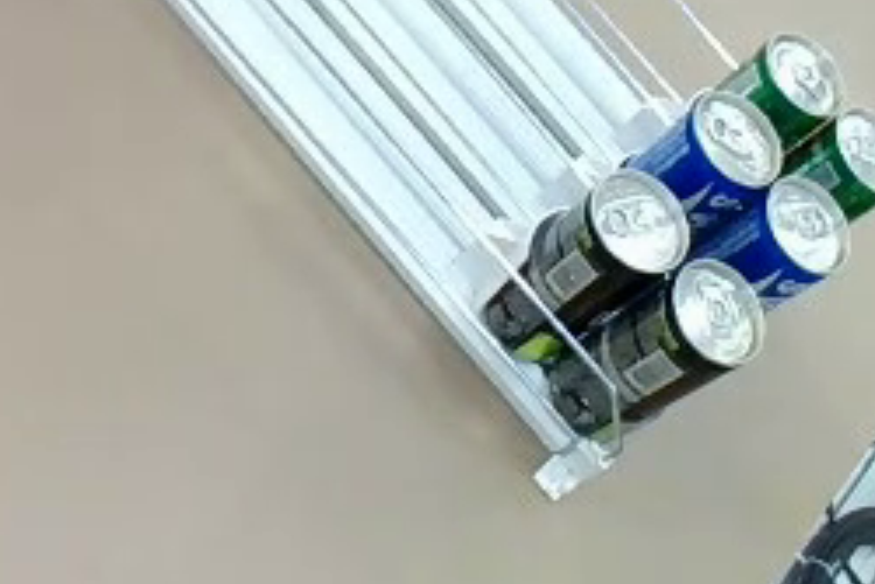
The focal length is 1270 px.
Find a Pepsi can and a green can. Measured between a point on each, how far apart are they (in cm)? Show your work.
Pepsi can: pixel (719, 155), depth: about 59.5 cm
Green can: pixel (859, 155), depth: about 62.8 cm
Difference across the image: about 8.2 cm
Depth difference = 62.8 - 59.5 = 3.3 cm
Straight-line distance = sqrt(difference across the image^2 + depth difference^2) = sqrt(8.2^2 + 3.3^2) = 8.8 cm
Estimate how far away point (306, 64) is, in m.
0.663
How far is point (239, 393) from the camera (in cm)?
58.5
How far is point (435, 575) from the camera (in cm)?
59.6
